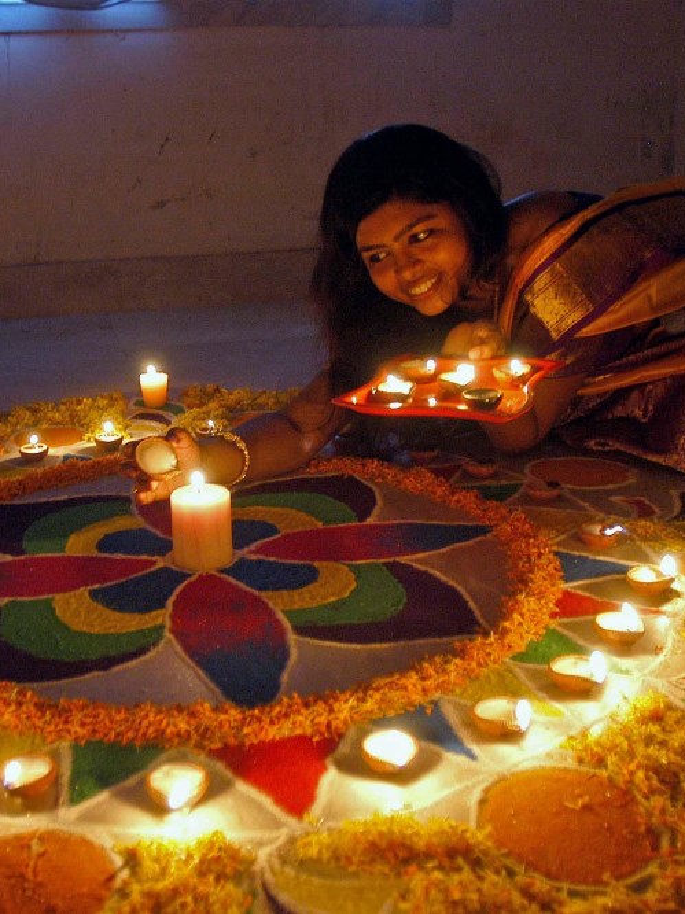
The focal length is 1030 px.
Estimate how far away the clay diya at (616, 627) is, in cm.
173.3
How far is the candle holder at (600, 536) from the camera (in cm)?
214.5
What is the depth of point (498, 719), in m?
1.49
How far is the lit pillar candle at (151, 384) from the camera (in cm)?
329.7
